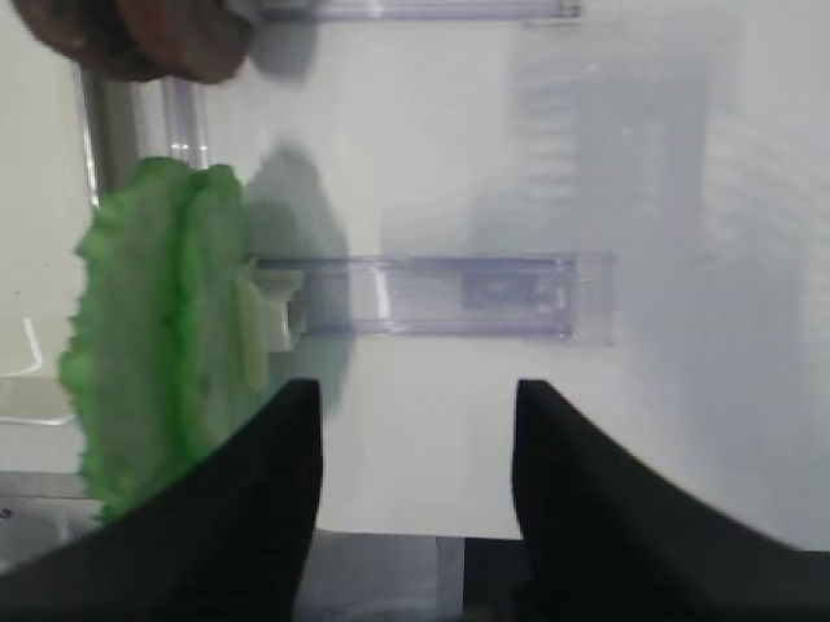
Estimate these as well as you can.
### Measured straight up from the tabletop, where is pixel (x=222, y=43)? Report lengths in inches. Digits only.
1.8

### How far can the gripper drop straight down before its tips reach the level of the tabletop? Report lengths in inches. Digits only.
5.9

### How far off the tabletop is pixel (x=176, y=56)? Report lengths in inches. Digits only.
3.0

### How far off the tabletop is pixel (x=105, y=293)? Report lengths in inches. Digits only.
4.7

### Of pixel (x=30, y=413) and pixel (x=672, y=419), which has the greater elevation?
pixel (x=30, y=413)

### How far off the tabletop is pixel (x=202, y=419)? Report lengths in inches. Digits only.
4.1

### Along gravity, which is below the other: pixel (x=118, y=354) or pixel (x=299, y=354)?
pixel (x=299, y=354)

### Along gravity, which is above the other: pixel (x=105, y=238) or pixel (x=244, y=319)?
pixel (x=105, y=238)

